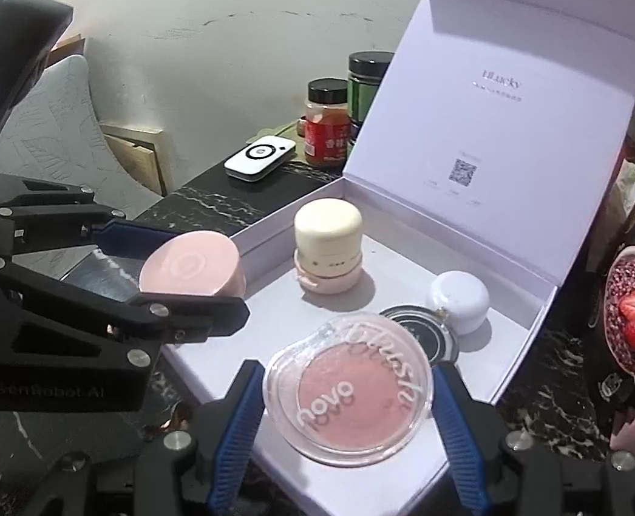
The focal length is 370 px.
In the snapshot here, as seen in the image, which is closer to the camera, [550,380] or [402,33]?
[550,380]

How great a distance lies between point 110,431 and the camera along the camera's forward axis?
0.23 m

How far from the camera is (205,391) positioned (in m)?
0.20

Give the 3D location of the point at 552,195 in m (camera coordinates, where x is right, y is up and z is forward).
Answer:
(0.175, 0.048, 0.237)

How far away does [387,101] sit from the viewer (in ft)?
1.07

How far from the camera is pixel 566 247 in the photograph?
0.757 feet

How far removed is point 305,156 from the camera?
0.52m

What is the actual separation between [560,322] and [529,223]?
0.350 ft

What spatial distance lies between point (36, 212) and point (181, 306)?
79 millimetres

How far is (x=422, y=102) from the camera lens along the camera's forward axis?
303 mm

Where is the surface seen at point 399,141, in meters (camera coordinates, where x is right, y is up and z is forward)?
(0.072, 0.105, 0.318)

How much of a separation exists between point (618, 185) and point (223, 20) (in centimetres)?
68.6

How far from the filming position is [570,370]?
24.3 cm

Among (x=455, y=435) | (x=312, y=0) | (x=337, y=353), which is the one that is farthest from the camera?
(x=312, y=0)

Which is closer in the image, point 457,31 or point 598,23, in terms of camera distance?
point 598,23

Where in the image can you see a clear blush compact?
(350, 391)

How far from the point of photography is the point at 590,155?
21.6 centimetres

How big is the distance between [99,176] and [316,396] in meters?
0.97
